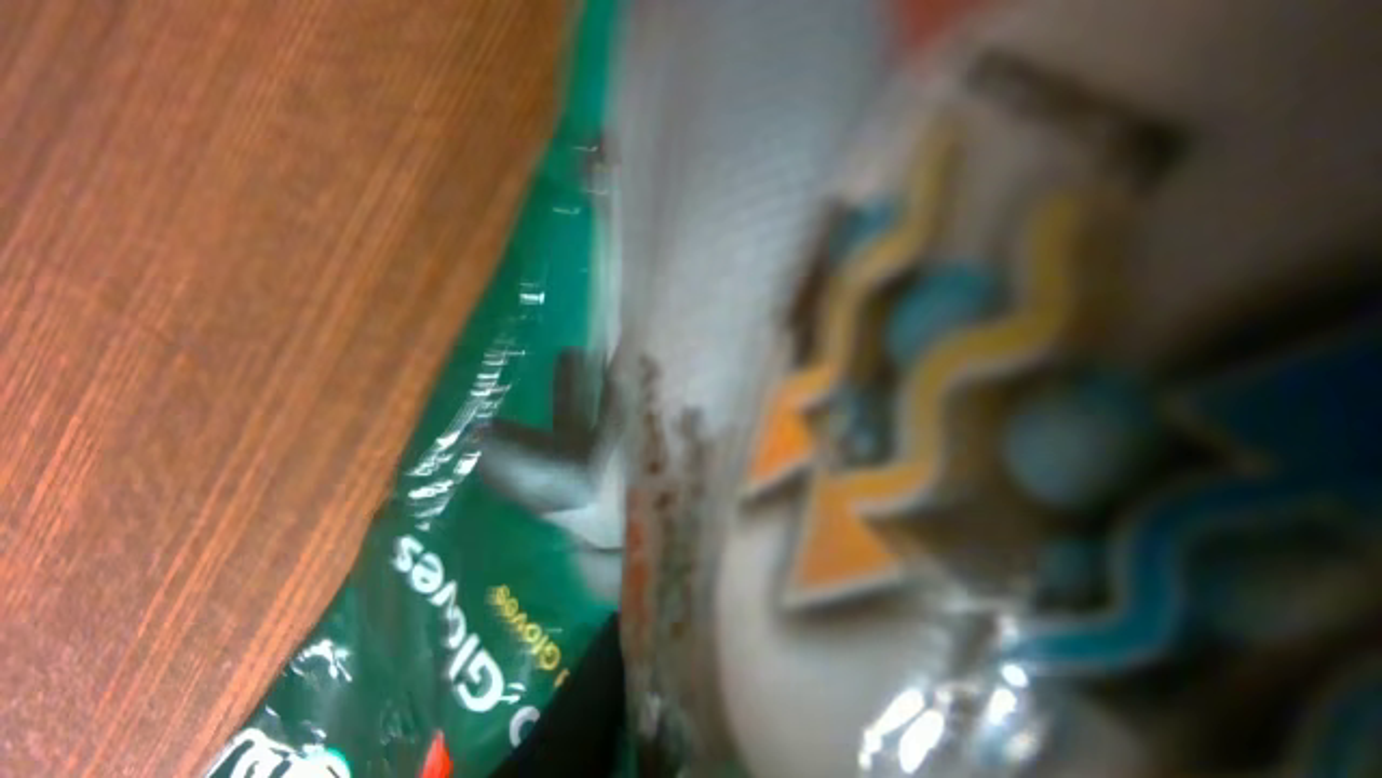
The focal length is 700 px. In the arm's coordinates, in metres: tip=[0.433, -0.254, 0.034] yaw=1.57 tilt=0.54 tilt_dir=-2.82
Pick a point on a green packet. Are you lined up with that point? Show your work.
Green packet: pixel (428, 668)
Going straight down, the gripper lands at: (726, 582)
Error right in the image ≈ -0.063 m
Error up in the image ≈ -0.021 m
Image right, in the arm's axes = (cos(yaw), sin(yaw)) = (cos(1.57), sin(1.57)) = (0.001, 1.000)
Image up, in the arm's axes = (-sin(yaw), cos(yaw)) = (-1.000, 0.001)
Move = error right × image right + error up × image up = -0.063 × (0.001, 1.000) + (-0.021) × (-1.000, 0.001) = (0.021, -0.063) m
Goal = tip + move = (0.433, -0.254) + (0.021, -0.063) = (0.454, -0.317) m
Length of the move = √(0.021² + (-0.063)²) = 0.066 m
Lined up (within 0.02 m)? 0.066 ≥ 0.02, so no
